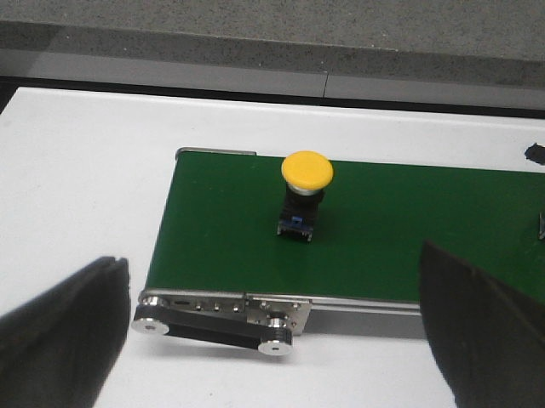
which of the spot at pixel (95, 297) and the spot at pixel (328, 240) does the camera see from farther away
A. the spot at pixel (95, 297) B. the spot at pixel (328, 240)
B.
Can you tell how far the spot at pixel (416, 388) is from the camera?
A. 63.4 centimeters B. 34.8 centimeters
B.
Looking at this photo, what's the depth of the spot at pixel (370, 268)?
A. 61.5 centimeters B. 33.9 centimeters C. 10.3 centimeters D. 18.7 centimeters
B.
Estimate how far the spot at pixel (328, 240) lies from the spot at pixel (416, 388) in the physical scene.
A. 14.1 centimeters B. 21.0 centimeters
A.
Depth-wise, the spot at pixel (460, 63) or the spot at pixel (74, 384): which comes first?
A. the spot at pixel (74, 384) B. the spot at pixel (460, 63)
A.
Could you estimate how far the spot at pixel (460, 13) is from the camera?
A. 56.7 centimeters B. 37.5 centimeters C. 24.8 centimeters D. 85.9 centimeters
A.
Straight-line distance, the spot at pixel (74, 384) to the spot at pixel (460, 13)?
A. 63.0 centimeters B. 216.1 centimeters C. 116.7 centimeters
A.
